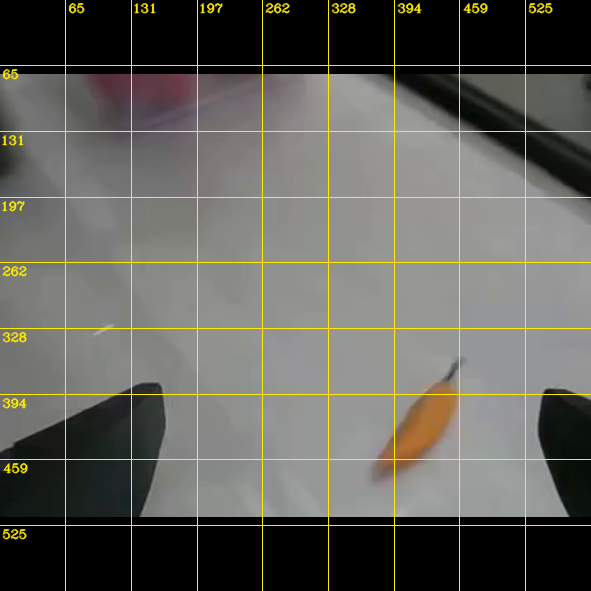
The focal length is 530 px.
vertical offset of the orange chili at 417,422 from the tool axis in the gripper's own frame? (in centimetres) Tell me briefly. Just 7.3 centimeters down.
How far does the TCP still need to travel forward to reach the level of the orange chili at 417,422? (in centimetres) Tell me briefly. Something like 10.8 centimeters.
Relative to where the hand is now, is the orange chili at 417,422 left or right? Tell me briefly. Right, as far as I can tell.
